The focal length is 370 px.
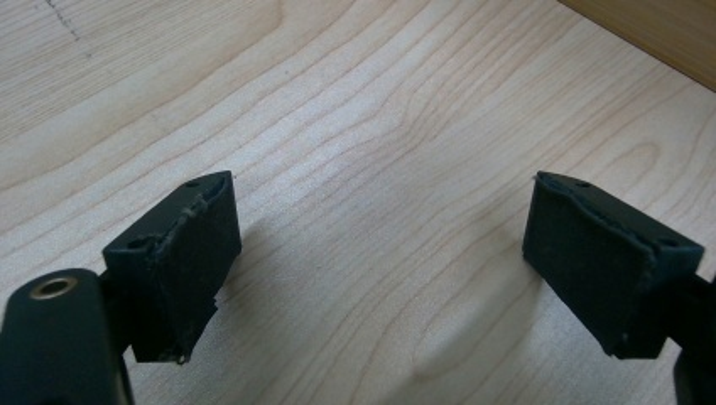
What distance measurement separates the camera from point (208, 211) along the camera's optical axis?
0.08 metres

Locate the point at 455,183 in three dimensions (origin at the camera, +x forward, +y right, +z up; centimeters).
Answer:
(10.9, 2.9, 0.6)

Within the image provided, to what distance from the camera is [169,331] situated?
0.210 feet

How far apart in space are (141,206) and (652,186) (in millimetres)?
151

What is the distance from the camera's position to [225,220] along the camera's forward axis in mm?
83

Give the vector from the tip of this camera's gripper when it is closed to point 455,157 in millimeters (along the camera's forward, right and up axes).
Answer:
(1, 20, 16)

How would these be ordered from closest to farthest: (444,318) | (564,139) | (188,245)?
(188,245) → (444,318) → (564,139)

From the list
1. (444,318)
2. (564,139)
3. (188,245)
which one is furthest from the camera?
(564,139)

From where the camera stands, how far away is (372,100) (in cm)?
12.1

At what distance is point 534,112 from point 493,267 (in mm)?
56

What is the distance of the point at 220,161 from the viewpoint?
0.365 feet

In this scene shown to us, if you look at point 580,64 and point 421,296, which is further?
point 580,64

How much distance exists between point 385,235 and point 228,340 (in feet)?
0.16

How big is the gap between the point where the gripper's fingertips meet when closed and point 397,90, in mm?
42

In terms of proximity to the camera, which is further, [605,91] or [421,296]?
[605,91]

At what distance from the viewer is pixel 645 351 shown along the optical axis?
2.36 inches

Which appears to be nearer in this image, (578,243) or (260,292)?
(578,243)

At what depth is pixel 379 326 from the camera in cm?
9.2

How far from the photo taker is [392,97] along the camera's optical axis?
0.12 metres

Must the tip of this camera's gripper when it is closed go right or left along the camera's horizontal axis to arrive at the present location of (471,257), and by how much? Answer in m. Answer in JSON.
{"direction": "right", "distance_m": 0.021}

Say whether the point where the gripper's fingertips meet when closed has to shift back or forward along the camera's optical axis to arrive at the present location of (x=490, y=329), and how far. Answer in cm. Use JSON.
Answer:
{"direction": "back", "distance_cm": 2.0}

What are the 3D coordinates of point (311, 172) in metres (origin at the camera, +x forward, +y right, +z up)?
(0.110, -0.014, 0.009)

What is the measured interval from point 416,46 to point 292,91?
1.88 inches

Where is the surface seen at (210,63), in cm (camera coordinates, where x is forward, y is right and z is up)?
(12.7, -5.2, 4.9)

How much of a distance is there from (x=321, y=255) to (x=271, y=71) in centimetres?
6.8

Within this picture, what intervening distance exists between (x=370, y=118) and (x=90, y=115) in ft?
0.30

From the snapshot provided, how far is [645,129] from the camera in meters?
0.12
